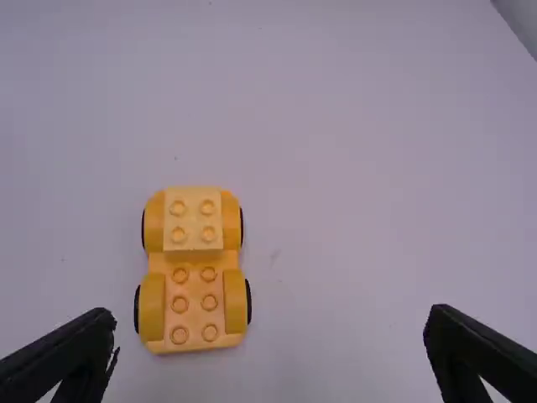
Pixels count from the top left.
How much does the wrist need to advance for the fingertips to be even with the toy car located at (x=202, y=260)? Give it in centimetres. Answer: 8.6
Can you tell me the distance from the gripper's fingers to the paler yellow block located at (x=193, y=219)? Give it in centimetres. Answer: 10.2
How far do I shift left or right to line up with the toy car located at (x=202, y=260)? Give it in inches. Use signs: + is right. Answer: -1.6
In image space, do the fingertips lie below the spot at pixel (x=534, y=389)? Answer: no
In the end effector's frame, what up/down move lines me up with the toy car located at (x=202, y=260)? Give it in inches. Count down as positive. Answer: 1.5
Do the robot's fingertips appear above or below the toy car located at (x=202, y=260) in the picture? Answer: below
